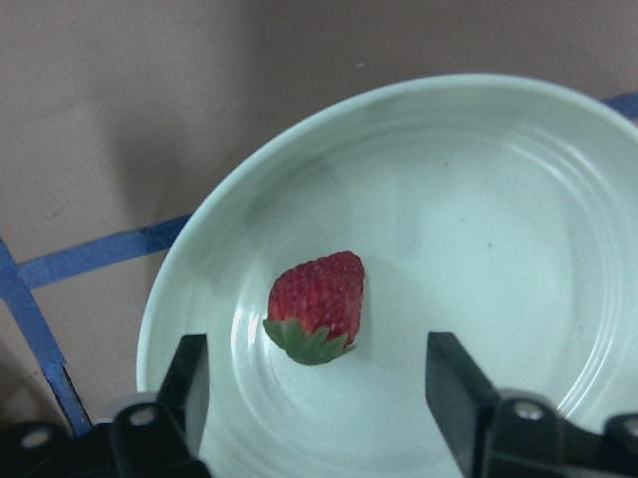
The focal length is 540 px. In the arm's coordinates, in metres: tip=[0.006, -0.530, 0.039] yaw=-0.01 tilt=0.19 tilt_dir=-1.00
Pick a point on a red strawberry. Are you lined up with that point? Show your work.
Red strawberry: at (314, 299)
Spot straight below the gripper: (314, 340)
Error right in the picture ~ 0.001 m
Error up in the picture ~ 0.012 m
Picture right, in the arm's axes = (cos(yaw), sin(yaw)) = (cos(-0.01), sin(-0.01)) = (1.000, -0.010)
Picture up, in the arm's axes = (-sin(yaw), cos(yaw)) = (0.010, 1.000)
Move = error right * picture right + error up * picture up = 0.001 * (1.000, -0.010) + 0.012 * (0.010, 1.000) = (0.001, 0.012) m
New position = tip + move = (0.006, -0.530) + (0.001, 0.012) = (0.007, -0.518) m
Length of the move = sqrt(0.001**2 + 0.012**2) = 0.012 m
Lined up (within 0.02 m)? 0.012 < 0.02, so yes
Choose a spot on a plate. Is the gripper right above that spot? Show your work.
Plate: at (481, 194)
Spot straight below the gripper: (314, 340)
Error right in the picture ~ 0.062 m
Error up in the picture ~ 0.038 m
Picture right, in the arm's axes = (cos(yaw), sin(yaw)) = (cos(-0.01), sin(-0.01)) = (1.000, -0.010)
Picture up, in the arm's axes = (-sin(yaw), cos(yaw)) = (0.010, 1.000)
Move = error right * picture right + error up * picture up = 0.062 * (1.000, -0.010) + 0.038 * (0.010, 1.000) = (0.062, 0.037) m
New position = tip + move = (0.006, -0.530) + (0.062, 0.037) = (0.068, -0.493) m
Length of the move = sqrt(0.062**2 + 0.037**2) = 0.072 m
Lined up (within 0.02 m)? 0.072 >= 0.02, so no
